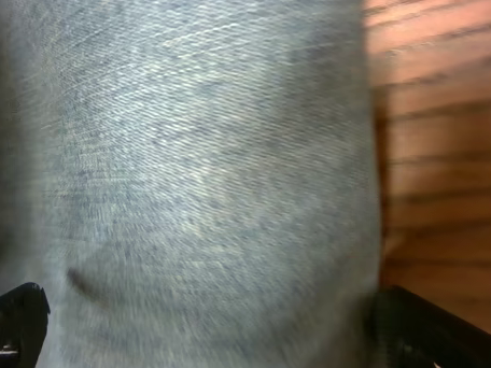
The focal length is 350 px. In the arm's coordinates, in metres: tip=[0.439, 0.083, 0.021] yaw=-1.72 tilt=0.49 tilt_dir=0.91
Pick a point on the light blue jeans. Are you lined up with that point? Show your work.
Light blue jeans: pixel (197, 151)
Spot straight below the gripper: (209, 303)
Error right in the image ~ -0.005 m
Error up in the image ~ 0.041 m
Image right, in the arm's axes = (cos(yaw), sin(yaw)) = (cos(-1.72), sin(-1.72)) = (-0.149, -0.989)
Image up, in the arm's axes = (-sin(yaw), cos(yaw)) = (0.989, -0.149)
Move = error right * image right + error up * image up = -0.005 * (-0.149, -0.989) + 0.041 * (0.989, -0.149) = (0.041, -0.001) m
New position = tip + move = (0.439, 0.083) + (0.041, -0.001) = (0.480, 0.082) m
Length of the move = sqrt(0.041**2 + (-0.001)**2) = 0.041 m
Lined up (within 0.02 m)? 0.041 >= 0.02, so no
